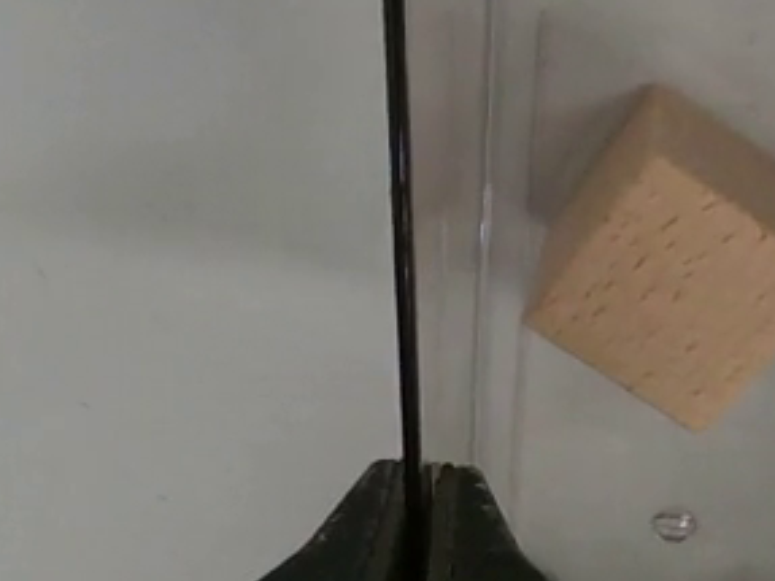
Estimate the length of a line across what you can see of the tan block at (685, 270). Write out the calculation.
Actual span ≈ 3.9 cm
Edge pixels: (613, 379), (765, 152)
Span in the image = √((765 − 613)² + (379 − 152)²) = 273 px
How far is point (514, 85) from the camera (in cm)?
15.6
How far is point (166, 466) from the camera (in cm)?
20.8
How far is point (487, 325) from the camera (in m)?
0.178
